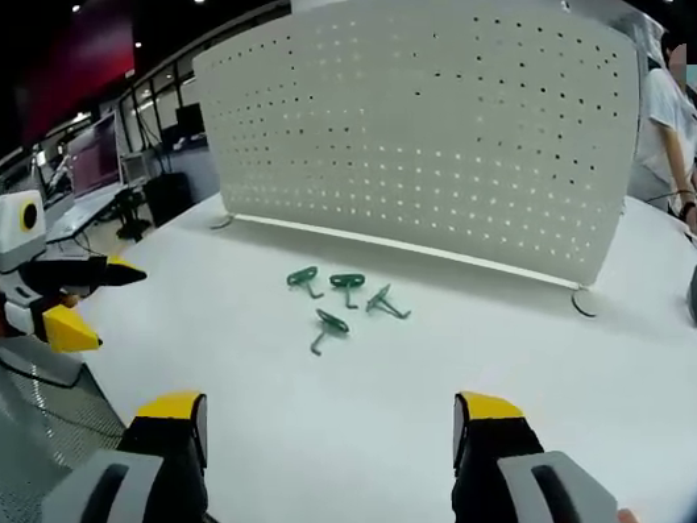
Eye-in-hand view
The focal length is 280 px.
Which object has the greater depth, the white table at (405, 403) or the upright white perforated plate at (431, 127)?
upright white perforated plate
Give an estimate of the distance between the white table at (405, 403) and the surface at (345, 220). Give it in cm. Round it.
30
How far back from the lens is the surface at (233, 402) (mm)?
225
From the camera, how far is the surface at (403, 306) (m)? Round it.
0.32
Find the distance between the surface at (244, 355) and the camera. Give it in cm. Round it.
27
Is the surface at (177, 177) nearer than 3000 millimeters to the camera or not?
yes
